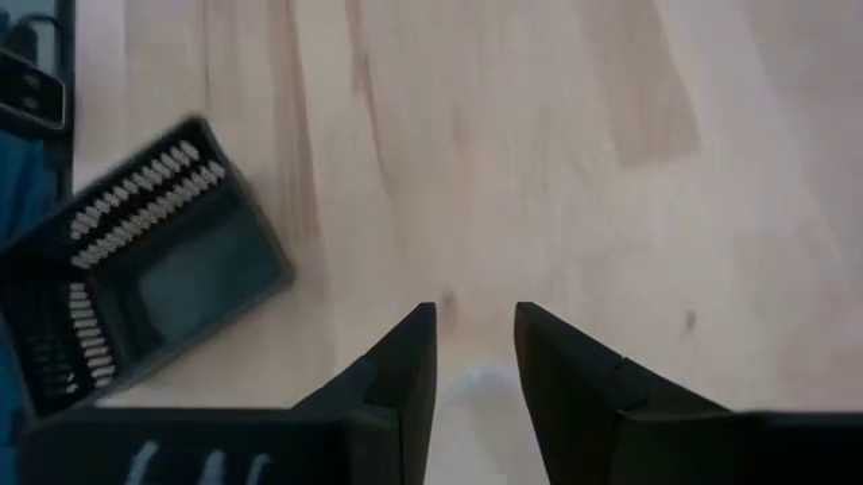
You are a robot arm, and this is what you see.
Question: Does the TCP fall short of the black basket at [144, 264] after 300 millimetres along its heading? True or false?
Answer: false

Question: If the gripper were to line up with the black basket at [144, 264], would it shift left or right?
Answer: left

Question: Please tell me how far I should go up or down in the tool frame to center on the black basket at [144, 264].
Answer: down by 59 millimetres

